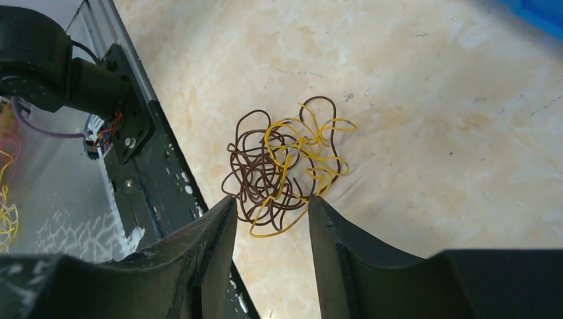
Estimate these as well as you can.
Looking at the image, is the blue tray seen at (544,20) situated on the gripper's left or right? right
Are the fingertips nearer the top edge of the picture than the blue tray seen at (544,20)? no
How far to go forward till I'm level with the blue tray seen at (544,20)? ~6.4 cm
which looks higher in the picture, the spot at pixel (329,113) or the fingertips the spot at pixel (329,113)
